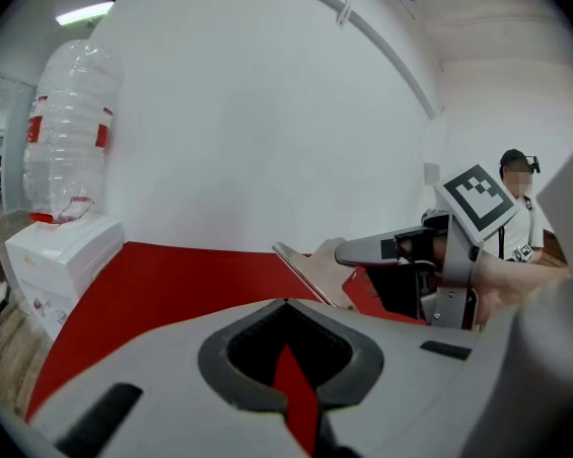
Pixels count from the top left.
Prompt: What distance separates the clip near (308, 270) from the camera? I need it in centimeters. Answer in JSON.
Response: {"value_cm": 19.6}

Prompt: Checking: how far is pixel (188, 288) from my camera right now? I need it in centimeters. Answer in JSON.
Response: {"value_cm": 34.7}

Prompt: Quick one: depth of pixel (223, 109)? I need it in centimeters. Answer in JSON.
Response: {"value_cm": 41.6}

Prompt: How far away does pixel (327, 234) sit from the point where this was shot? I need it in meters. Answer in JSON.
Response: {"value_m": 0.785}

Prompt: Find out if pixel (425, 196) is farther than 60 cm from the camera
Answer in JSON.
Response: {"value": true}

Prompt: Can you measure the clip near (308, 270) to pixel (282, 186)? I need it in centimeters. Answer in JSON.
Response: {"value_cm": 46.4}

